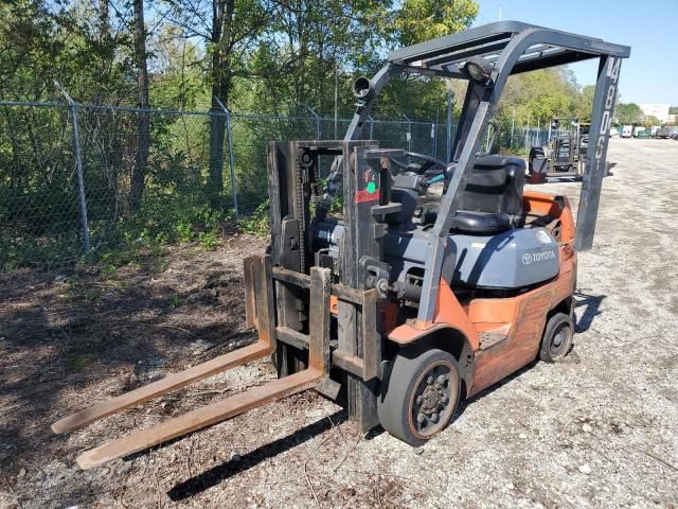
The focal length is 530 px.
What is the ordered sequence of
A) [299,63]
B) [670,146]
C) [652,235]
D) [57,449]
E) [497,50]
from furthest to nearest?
[670,146], [299,63], [652,235], [497,50], [57,449]

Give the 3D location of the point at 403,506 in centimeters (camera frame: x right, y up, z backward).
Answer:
(35, -136, -284)

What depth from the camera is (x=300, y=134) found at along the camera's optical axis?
12391mm

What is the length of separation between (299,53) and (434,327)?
10.5 meters

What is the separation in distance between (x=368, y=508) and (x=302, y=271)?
156cm

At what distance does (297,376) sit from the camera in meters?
3.22

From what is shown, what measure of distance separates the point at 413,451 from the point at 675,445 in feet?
5.71

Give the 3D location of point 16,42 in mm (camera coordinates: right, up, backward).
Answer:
(-4793, 3140, -7816)

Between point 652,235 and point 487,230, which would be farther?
point 652,235

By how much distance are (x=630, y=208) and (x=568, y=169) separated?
9.35 meters

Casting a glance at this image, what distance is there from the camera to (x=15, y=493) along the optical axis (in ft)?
9.55

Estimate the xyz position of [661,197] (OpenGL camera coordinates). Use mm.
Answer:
(9476, 1665, -15453)

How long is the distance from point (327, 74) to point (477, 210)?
10348 mm

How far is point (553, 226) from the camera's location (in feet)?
15.7

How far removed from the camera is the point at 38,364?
4465 millimetres

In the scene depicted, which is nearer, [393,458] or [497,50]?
[393,458]

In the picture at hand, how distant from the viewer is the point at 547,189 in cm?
1798

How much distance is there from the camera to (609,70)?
3.99m

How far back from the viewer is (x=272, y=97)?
1223 cm

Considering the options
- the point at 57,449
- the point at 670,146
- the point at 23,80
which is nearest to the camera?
the point at 57,449

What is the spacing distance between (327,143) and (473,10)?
1650 cm

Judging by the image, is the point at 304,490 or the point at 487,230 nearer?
the point at 304,490

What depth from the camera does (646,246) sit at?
369 inches
